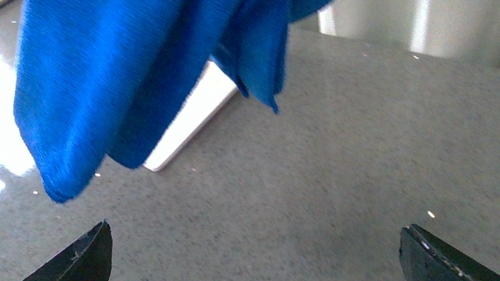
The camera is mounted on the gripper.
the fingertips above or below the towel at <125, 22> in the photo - Below.
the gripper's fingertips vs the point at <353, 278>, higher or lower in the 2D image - Higher.
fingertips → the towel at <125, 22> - 0.100m.
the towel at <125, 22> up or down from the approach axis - Up.
